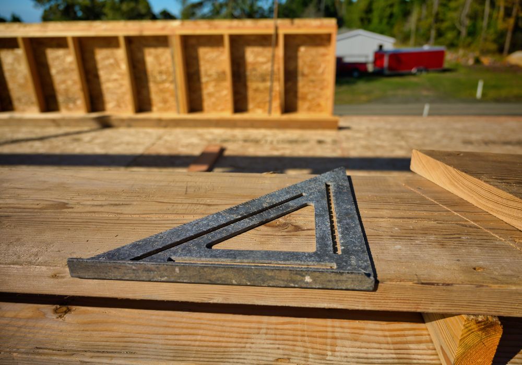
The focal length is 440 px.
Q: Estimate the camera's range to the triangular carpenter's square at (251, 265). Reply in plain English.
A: The triangular carpenter's square at (251, 265) sits 25.6cm from the camera.
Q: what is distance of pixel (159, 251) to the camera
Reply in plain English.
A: The distance from the camera to pixel (159, 251) is 26.5cm.
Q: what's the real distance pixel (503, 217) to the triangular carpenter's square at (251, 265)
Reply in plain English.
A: The distance from pixel (503, 217) to the triangular carpenter's square at (251, 265) is 16.4cm.
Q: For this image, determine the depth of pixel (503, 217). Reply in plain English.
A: From where the picture was taken, pixel (503, 217) is about 28.0cm away.
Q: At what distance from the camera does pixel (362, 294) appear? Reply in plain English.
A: The z-distance from the camera to pixel (362, 294) is 25.6cm.
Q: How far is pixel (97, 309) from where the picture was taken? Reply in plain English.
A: The z-distance from the camera to pixel (97, 309) is 28.5cm.
